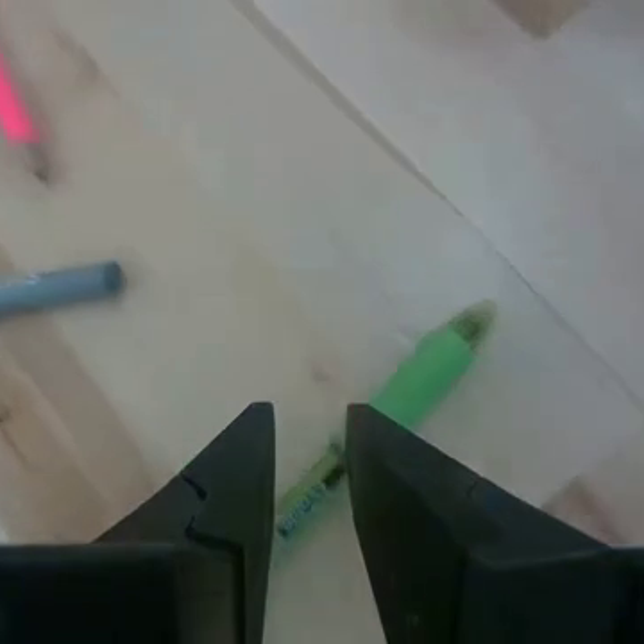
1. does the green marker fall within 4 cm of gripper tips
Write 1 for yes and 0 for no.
1
